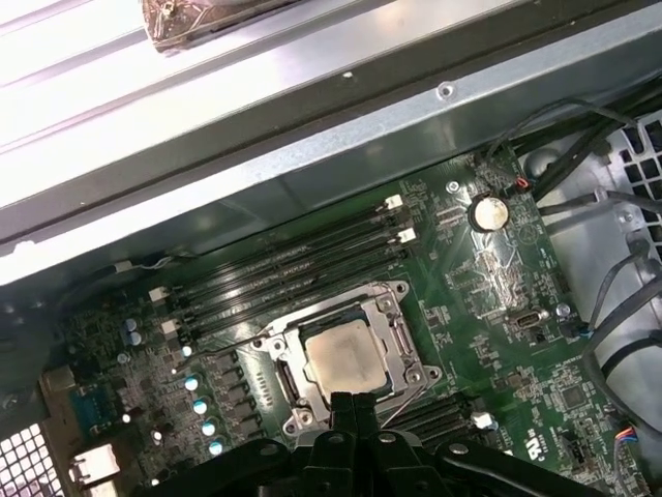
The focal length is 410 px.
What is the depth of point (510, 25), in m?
0.102
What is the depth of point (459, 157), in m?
0.250
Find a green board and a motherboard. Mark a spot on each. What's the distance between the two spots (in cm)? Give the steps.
Green board: pixel (474, 280), depth ≈ 25.0 cm
Motherboard: pixel (419, 294), depth ≈ 25.1 cm
Offset in the image plane ≈ 3.5 cm
Depth offset = 25.1 − 25.0 = 0.1 cm
Straight-line distance = √(offset in the image plane² + depth offset²) = √(3.5² + 0.1²) = 3.5 cm
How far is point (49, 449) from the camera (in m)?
0.217
